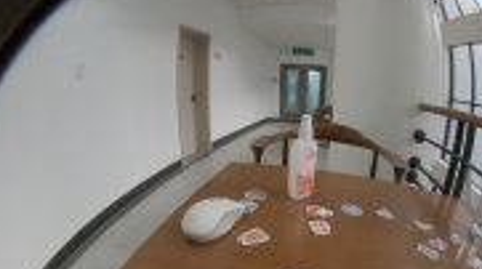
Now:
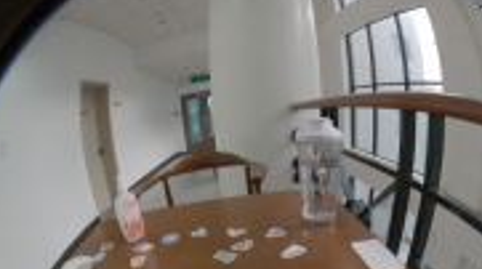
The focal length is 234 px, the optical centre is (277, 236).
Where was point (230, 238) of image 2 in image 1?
[422, 231]
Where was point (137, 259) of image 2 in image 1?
[318, 224]
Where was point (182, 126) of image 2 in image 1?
[278, 93]
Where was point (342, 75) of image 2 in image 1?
[443, 86]
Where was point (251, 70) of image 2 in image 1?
[384, 58]
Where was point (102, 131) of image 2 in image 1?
[198, 79]
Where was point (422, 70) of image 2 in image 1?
out of view
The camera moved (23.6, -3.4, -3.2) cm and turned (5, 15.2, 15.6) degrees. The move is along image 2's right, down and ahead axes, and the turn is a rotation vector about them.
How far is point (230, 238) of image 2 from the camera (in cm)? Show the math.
Match in image 1: (422, 231)
Lens distortion: too large to triangulate
Depth by eye ≈ 44.1 cm
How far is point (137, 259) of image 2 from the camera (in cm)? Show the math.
Match in image 1: (318, 224)
Lens distortion: too large to triangulate
Depth by eye ≈ 39.0 cm
